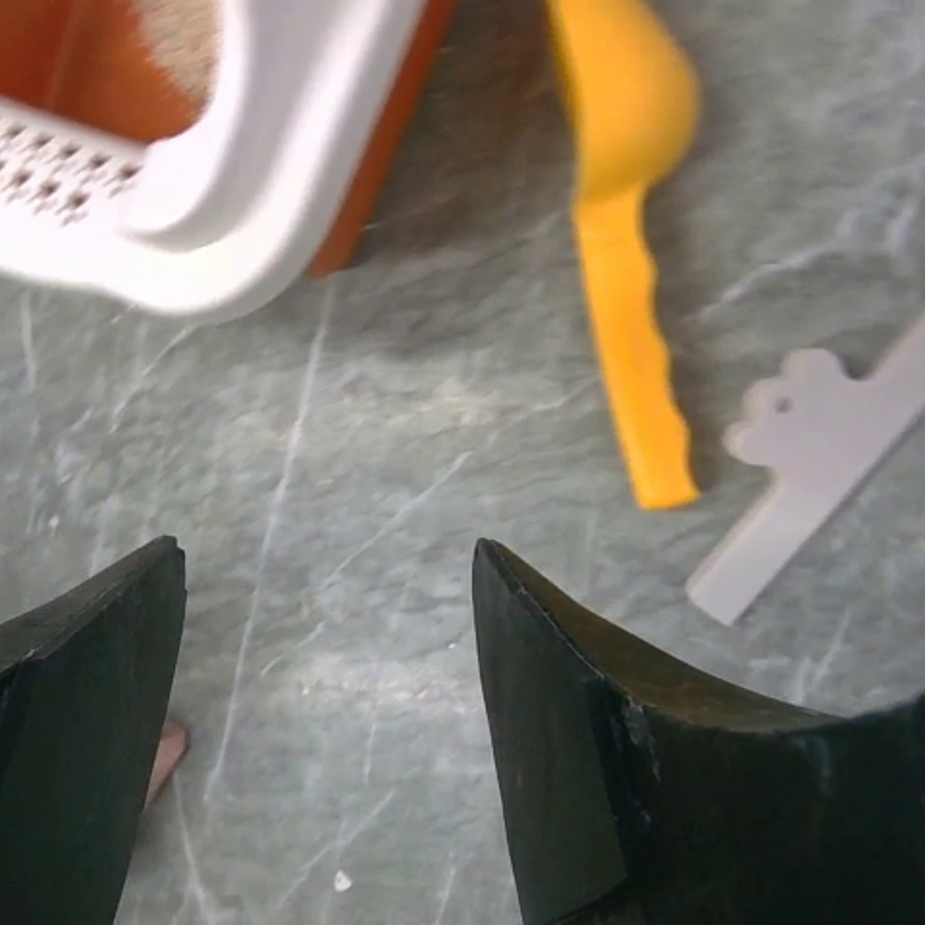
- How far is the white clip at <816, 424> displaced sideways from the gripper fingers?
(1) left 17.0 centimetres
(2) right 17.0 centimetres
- 2
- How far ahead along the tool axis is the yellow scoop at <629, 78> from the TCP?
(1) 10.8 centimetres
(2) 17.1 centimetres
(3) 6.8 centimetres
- 2
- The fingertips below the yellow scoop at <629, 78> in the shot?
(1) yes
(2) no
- 1
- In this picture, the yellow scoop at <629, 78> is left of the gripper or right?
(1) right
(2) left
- 1
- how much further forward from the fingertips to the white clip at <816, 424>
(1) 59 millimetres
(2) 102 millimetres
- 2
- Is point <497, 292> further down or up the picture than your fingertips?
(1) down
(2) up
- 2
